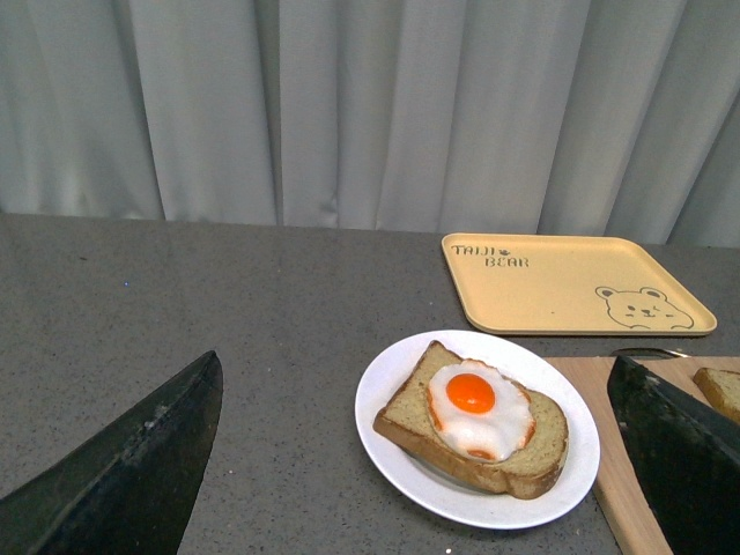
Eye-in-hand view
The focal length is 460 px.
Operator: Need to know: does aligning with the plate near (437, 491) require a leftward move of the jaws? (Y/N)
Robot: N
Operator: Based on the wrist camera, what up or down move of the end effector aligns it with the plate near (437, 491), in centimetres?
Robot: down: 23.1 centimetres
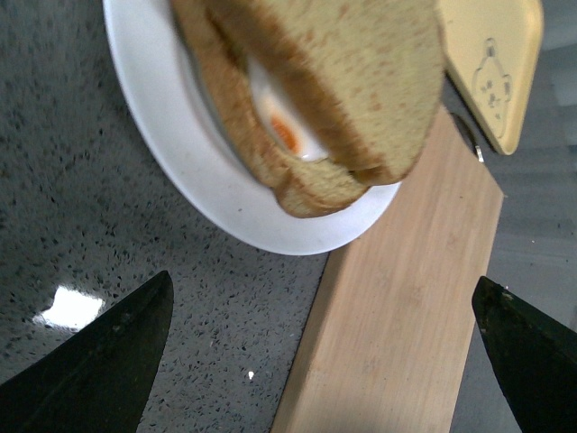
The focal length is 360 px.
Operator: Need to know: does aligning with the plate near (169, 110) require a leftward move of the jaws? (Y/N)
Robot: Y
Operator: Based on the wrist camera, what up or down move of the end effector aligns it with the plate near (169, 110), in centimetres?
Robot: up: 3.5 centimetres
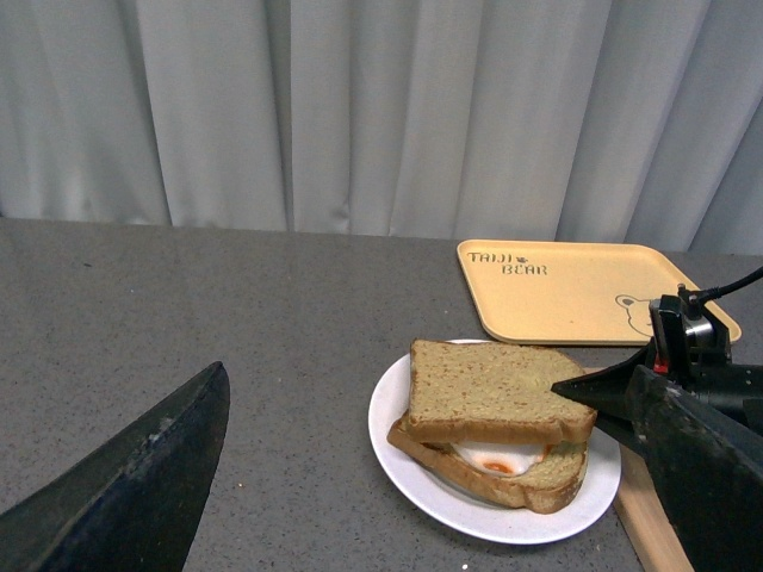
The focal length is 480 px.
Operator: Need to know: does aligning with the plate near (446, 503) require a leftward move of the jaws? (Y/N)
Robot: N
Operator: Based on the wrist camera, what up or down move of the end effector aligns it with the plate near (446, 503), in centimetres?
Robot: down: 22.8 centimetres
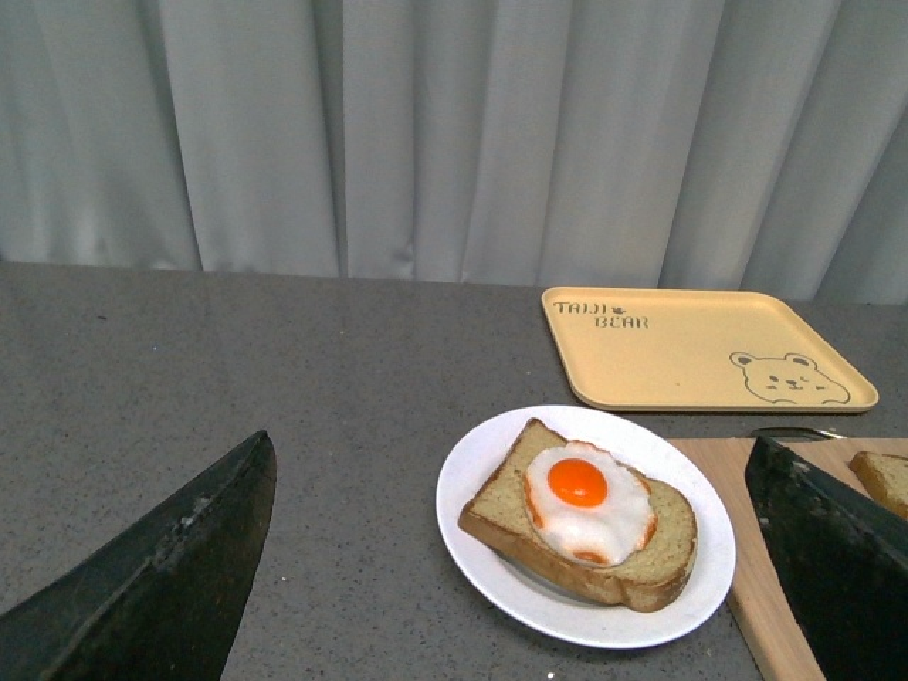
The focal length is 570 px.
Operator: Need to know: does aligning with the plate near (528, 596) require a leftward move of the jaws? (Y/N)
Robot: N
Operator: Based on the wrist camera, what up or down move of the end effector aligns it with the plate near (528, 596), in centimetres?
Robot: down: 23.3 centimetres
